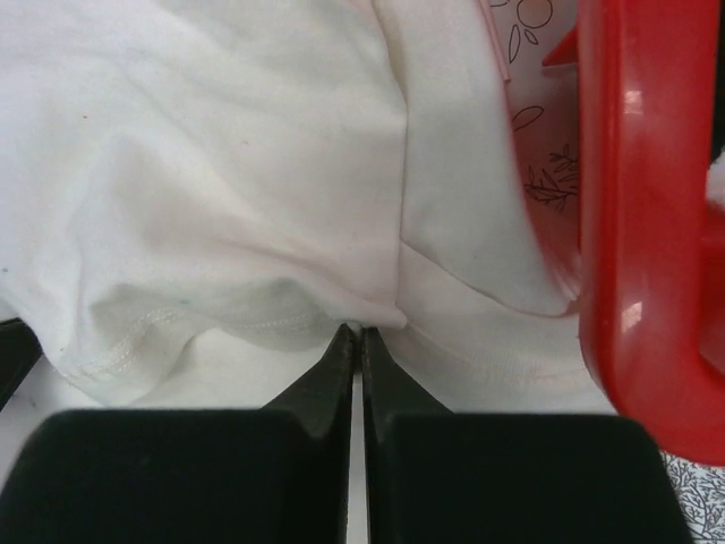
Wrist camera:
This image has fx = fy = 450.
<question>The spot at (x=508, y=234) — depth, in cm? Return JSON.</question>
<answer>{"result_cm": 13.4}</answer>
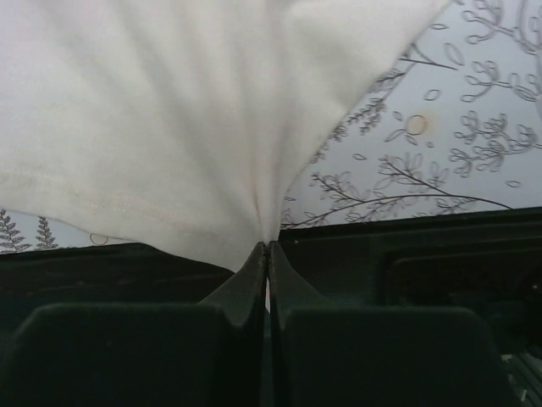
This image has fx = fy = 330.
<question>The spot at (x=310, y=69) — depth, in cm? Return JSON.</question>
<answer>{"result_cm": 13.7}</answer>
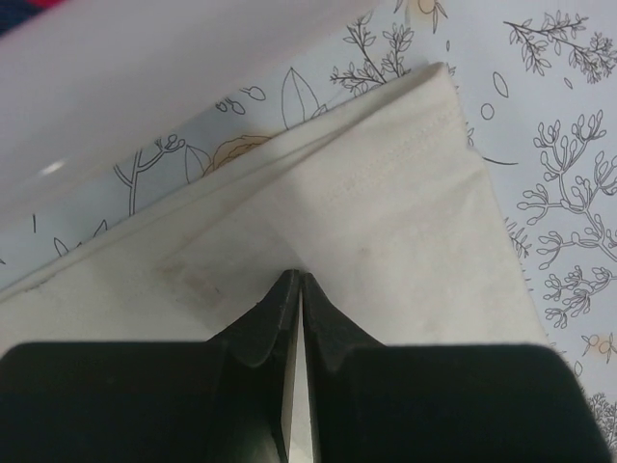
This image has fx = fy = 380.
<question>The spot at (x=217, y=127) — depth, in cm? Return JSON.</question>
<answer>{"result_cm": 13.6}</answer>
